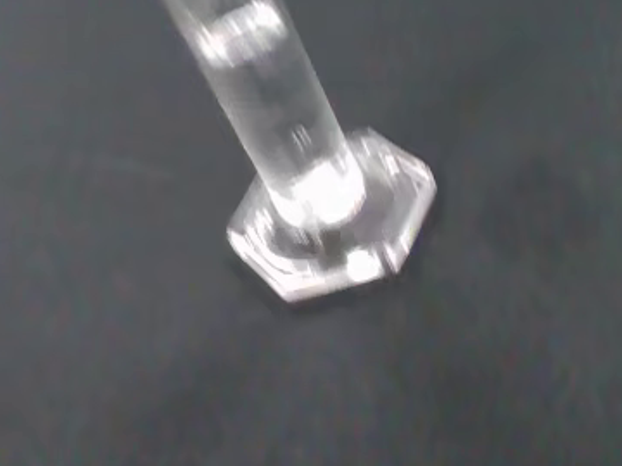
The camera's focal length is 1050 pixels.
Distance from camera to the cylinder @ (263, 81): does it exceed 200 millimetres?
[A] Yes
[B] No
[A]
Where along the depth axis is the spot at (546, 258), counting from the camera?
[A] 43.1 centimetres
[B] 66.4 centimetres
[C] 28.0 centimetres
[C]
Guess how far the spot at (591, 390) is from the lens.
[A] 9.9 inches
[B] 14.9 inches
[A]
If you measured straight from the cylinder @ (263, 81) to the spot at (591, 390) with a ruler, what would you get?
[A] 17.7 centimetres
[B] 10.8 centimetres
[B]
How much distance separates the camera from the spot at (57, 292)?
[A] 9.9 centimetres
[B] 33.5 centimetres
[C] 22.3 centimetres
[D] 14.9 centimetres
[B]
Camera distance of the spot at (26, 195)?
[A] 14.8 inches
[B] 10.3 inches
[A]
